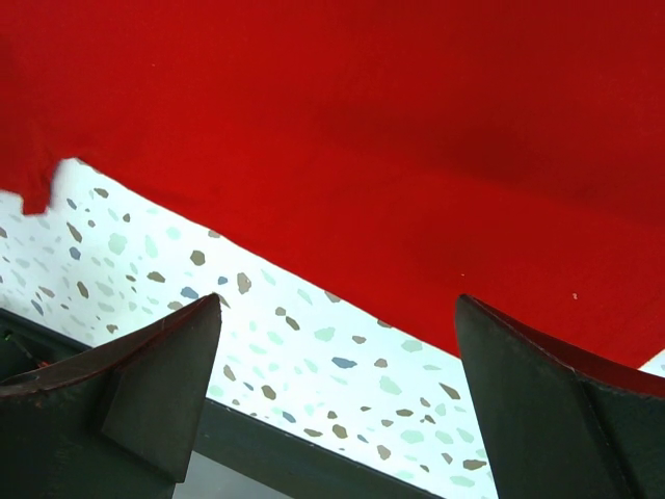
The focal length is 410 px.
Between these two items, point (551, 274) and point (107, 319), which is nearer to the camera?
point (551, 274)

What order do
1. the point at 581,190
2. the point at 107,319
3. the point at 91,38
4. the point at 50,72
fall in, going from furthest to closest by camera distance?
the point at 107,319 → the point at 50,72 → the point at 91,38 → the point at 581,190

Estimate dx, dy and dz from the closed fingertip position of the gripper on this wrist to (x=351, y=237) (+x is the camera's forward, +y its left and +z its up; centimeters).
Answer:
(9.1, -0.8, 2.9)

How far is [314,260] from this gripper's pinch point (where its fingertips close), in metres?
0.112

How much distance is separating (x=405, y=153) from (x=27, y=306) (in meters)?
0.463

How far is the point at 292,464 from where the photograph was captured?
0.407 meters

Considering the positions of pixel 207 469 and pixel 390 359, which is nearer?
pixel 390 359

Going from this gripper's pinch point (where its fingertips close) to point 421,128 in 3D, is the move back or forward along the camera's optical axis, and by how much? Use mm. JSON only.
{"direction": "forward", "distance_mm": 43}

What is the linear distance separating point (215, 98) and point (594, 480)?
0.747 ft

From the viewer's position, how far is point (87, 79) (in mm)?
247

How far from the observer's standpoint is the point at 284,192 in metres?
0.240

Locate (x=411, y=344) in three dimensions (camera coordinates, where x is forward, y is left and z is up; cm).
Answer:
(26.9, -4.7, -5.8)

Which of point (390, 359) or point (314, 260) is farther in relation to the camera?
point (390, 359)

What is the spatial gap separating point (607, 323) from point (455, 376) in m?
0.098

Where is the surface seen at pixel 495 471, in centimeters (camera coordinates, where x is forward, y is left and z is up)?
(11.2, -4.3, -6.0)

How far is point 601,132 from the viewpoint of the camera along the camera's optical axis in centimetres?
16.6

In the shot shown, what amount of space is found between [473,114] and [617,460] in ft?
0.498

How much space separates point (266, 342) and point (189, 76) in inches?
7.78

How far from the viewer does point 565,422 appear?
77 mm

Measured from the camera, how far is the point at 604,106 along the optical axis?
0.530ft

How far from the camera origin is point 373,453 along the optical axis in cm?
35.3

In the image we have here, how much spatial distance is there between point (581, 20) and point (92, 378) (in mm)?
190

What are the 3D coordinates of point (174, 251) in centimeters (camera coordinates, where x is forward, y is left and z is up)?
(30.6, 12.5, 0.4)

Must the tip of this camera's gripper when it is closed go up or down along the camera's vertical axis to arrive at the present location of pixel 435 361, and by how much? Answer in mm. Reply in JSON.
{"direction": "down", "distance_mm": 52}

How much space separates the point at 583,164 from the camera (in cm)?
17.5

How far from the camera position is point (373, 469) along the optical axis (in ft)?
1.204

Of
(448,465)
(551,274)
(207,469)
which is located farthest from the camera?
(207,469)
